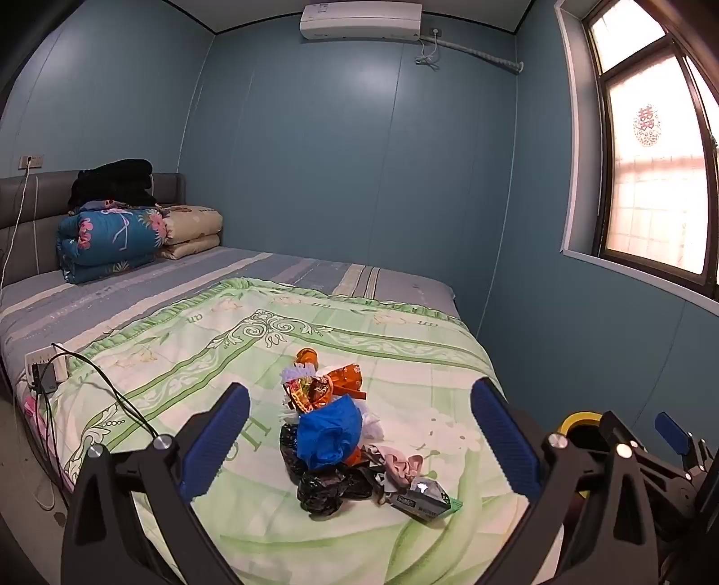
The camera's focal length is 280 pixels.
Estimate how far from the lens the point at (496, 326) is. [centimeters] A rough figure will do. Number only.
153
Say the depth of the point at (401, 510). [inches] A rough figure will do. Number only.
11
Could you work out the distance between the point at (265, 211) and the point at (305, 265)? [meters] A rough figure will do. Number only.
0.61
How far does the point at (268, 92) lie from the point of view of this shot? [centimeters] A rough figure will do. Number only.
160
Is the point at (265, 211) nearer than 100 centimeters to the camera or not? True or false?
false
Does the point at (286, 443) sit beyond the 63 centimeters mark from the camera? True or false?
false
